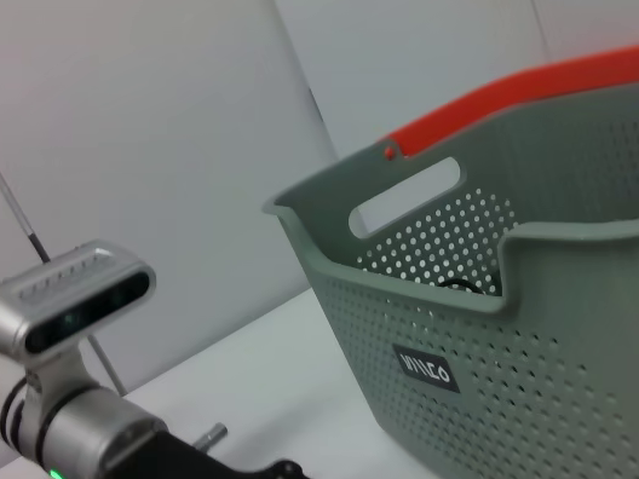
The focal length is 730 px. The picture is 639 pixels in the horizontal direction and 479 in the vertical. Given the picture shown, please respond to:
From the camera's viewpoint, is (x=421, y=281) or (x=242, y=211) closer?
(x=421, y=281)

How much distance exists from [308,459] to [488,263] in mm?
220

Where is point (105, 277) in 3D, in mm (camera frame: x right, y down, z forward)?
(-129, 23, 447)

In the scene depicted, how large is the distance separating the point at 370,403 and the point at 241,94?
0.496m

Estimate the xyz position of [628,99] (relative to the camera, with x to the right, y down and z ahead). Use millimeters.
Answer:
(217, -98, 517)

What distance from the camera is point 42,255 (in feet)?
2.738

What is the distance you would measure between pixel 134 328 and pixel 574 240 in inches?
28.45

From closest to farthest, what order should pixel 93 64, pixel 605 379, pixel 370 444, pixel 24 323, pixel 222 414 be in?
pixel 605 379
pixel 24 323
pixel 370 444
pixel 222 414
pixel 93 64

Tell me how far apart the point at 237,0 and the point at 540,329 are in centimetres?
70.0

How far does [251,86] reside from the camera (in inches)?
35.65

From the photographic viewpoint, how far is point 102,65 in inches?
32.85

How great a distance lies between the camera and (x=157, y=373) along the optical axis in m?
0.902

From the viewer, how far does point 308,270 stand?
488 millimetres

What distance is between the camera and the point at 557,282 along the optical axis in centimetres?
26.4

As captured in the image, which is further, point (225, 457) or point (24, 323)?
point (225, 457)

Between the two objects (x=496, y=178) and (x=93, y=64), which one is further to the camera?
(x=93, y=64)

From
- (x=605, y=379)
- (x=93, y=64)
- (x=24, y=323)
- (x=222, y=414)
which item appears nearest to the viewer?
(x=605, y=379)

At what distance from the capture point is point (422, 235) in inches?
23.38

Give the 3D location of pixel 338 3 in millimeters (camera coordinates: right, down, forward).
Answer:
(20, -253, 797)

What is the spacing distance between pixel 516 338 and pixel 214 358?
1.965 ft

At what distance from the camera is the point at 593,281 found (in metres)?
0.251

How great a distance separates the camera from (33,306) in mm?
425

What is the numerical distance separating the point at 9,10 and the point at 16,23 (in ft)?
0.047
